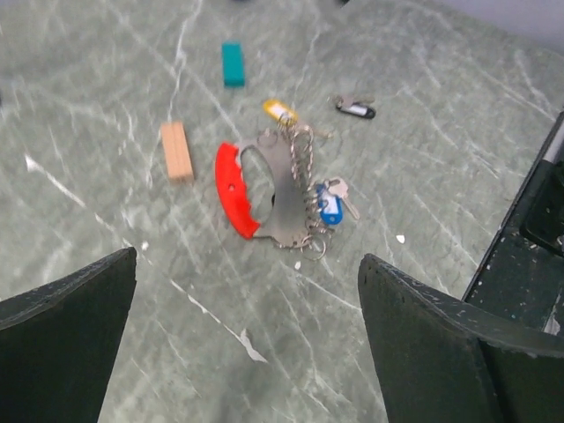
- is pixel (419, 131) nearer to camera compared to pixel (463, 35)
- Yes
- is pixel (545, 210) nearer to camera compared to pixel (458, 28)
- Yes
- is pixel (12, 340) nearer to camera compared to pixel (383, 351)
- Yes
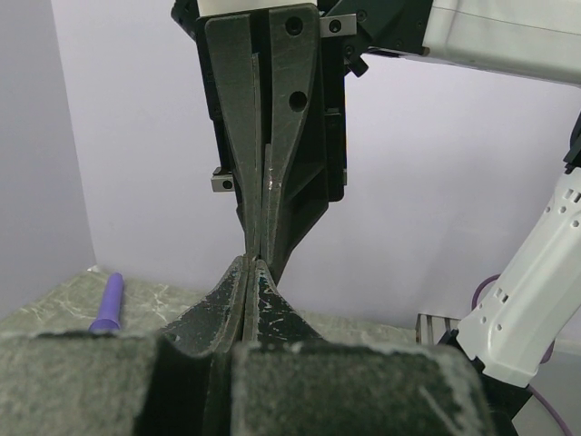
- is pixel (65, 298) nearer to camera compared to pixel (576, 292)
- No
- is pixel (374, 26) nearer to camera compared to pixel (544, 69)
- Yes
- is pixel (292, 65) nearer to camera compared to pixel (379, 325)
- Yes
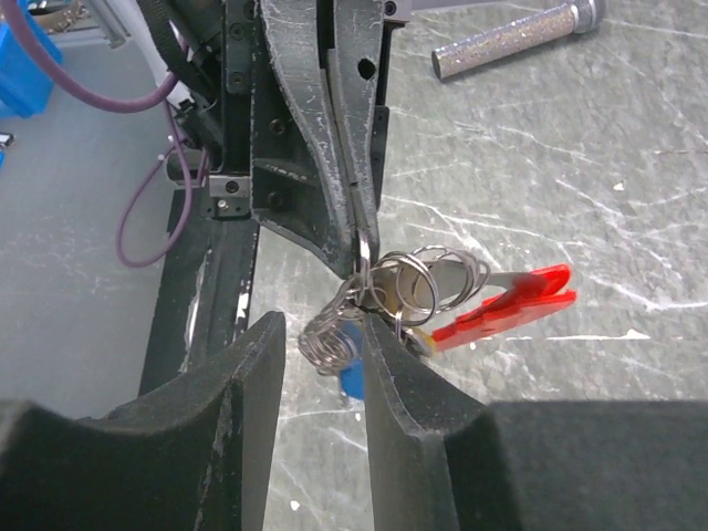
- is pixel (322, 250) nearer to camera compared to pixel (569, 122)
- Yes
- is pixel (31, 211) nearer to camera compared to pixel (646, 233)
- No
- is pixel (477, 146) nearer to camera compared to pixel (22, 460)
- No
